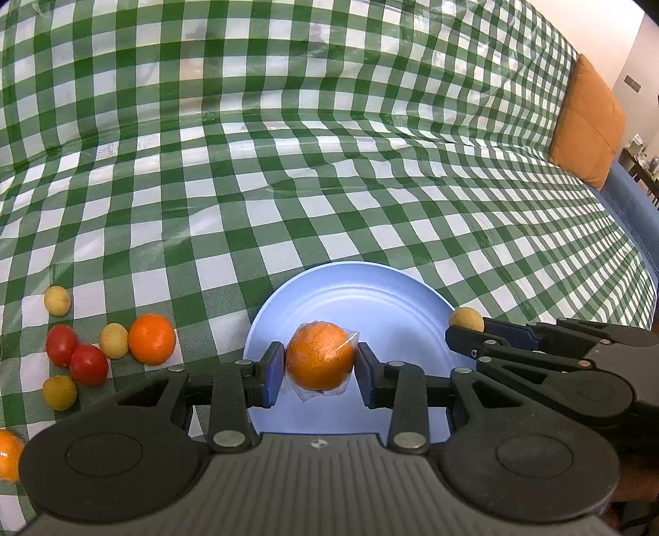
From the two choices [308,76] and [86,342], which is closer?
[86,342]

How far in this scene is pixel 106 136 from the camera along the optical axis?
0.311 meters

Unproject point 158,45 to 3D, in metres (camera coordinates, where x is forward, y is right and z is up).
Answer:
(0.265, -0.210, 0.293)

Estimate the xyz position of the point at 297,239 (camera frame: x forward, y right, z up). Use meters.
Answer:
(0.294, -0.024, 0.034)

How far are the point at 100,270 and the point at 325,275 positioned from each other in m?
0.204

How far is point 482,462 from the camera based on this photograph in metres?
0.047

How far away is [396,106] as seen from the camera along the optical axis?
0.491 meters

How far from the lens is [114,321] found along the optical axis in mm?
206

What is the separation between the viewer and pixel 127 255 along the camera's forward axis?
0.237 metres

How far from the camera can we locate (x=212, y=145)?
34.3 cm

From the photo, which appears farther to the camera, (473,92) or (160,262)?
(473,92)

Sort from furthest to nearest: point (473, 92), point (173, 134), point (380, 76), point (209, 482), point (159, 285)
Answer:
point (473, 92)
point (380, 76)
point (173, 134)
point (159, 285)
point (209, 482)

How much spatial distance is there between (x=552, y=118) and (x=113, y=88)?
109.2cm

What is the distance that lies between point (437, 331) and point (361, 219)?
0.146 m

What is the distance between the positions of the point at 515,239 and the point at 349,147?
0.283 m

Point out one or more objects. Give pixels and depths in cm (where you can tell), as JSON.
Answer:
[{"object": "green checked cloth", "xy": [330, 165], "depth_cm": 37.4}, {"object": "light blue plate", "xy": [371, 297], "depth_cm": 26.8}, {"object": "orange cushion", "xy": [587, 124]}, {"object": "tan fruit", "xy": [466, 318], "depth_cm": 20.1}]

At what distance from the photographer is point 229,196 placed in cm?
30.8

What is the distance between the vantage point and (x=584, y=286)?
1.324 ft
